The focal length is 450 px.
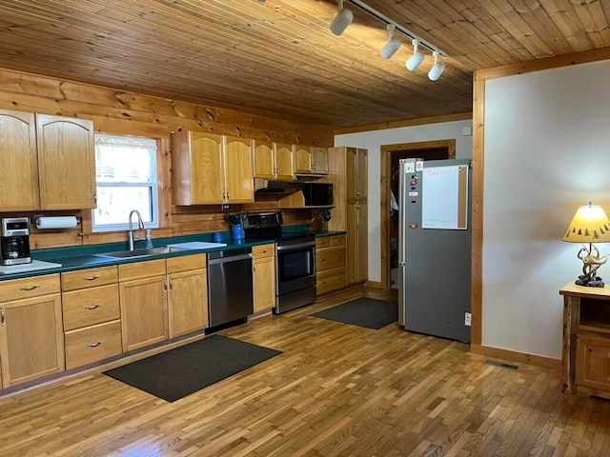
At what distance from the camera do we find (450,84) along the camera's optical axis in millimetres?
4191

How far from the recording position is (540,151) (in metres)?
3.47

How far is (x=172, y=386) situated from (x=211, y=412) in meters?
0.55

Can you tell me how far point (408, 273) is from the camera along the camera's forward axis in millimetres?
4438

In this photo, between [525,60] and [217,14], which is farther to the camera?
[525,60]

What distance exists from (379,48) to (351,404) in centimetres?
243

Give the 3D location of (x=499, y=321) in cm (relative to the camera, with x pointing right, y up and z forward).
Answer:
(162, -77, 373)

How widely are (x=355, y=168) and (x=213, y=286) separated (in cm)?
296

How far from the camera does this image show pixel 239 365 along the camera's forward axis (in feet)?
12.0

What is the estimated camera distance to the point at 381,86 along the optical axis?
4230mm

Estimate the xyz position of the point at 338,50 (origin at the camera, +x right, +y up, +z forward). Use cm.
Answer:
(24, 125, 316)

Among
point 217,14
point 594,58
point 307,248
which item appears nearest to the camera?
point 217,14

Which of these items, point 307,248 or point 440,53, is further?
point 307,248

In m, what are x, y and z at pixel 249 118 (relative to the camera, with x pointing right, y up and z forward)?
(-0.68, 1.34, 5.49)

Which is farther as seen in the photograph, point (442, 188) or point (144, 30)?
point (442, 188)

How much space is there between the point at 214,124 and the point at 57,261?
2.27 m

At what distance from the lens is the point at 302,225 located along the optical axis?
6457mm

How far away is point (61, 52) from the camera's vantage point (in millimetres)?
3076

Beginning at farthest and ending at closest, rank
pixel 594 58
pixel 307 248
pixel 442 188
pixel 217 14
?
1. pixel 307 248
2. pixel 442 188
3. pixel 594 58
4. pixel 217 14

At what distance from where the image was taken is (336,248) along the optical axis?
6188 millimetres

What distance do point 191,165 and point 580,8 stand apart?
340 cm

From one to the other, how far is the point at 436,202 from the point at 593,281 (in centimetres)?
145

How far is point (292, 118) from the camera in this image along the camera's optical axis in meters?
5.90
